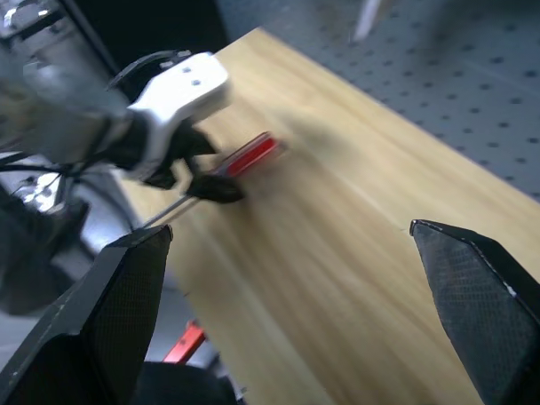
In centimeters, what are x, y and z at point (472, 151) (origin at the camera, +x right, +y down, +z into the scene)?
(18.2, -4.6, 31.7)

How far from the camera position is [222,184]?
344mm

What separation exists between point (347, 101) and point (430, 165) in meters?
0.124

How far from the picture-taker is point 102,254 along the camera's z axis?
78mm

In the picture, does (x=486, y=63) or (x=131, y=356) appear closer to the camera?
(x=131, y=356)

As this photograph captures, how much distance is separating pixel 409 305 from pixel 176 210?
9.56 inches

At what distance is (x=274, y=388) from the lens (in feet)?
0.870

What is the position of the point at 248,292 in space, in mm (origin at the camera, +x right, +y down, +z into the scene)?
(-19, 80, 309)

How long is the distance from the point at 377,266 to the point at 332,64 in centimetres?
25.4

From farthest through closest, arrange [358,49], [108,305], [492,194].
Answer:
[358,49] → [492,194] → [108,305]

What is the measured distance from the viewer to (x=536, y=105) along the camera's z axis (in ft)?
0.800

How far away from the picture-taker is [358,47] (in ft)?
1.196

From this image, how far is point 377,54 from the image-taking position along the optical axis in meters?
0.346

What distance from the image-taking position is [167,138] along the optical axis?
277mm

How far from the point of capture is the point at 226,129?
0.427 meters

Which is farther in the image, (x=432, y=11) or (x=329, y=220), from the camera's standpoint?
(x=329, y=220)

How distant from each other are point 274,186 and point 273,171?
0.019m

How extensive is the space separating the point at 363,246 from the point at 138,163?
200 mm

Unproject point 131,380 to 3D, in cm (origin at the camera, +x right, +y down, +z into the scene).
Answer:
(-2.9, 3.8, 7.2)

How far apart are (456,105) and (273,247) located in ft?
0.659

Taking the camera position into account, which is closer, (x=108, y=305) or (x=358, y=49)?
(x=108, y=305)

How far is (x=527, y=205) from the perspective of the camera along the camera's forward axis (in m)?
0.292

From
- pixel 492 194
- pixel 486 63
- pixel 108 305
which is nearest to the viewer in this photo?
pixel 108 305
